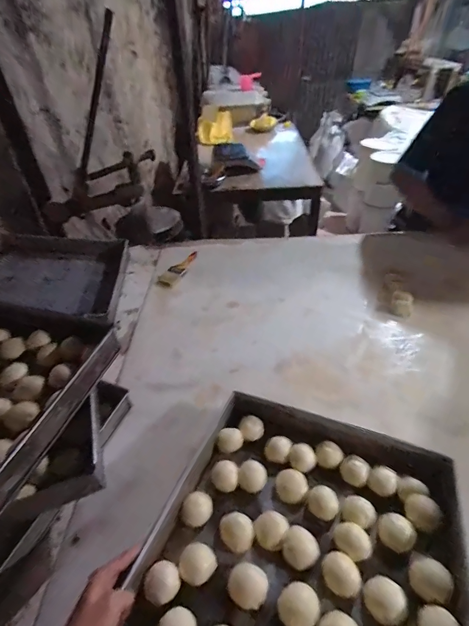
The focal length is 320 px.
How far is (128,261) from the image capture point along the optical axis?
1.139 meters

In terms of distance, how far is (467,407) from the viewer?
661 millimetres

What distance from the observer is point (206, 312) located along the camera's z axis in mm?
960

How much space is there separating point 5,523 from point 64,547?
0.408 feet

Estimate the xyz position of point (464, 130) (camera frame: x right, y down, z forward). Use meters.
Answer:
(0.825, -0.652, 1.156)

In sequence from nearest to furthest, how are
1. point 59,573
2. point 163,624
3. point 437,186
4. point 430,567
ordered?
point 163,624 → point 430,567 → point 59,573 → point 437,186

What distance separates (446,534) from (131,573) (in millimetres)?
456

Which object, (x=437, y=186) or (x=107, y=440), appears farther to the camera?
(x=437, y=186)

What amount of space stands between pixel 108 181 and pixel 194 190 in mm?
547

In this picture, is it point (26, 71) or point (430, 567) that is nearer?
point (430, 567)

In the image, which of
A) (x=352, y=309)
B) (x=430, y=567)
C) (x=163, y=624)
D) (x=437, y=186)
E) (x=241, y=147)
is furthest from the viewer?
(x=241, y=147)

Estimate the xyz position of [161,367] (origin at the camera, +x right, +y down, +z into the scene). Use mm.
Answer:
(-181, 135, 802)

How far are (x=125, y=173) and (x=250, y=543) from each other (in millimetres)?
1399

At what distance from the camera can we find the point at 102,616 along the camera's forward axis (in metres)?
0.366

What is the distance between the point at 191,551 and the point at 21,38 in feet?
6.066

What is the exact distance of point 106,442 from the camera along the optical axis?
662 millimetres

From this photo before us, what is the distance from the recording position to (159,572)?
443mm

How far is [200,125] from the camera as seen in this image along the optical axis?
2.438 m

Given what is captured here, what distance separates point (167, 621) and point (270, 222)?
2.235m

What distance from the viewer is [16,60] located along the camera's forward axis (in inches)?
51.23

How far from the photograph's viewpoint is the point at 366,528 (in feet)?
1.677

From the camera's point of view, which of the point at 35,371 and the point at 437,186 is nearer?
the point at 35,371

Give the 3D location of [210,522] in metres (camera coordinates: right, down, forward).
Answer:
(-0.041, 0.353, 0.546)
